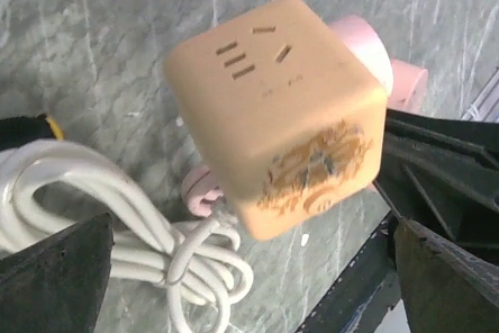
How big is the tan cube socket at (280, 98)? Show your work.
True span ~ 7.1 cm
Endpoints: (238, 17), (333, 202)
Span in the image = sqrt((333 - 238)**2 + (202 - 17)**2) = 208 px
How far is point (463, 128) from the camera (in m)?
0.206
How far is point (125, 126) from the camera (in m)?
0.241
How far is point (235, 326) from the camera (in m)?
0.344
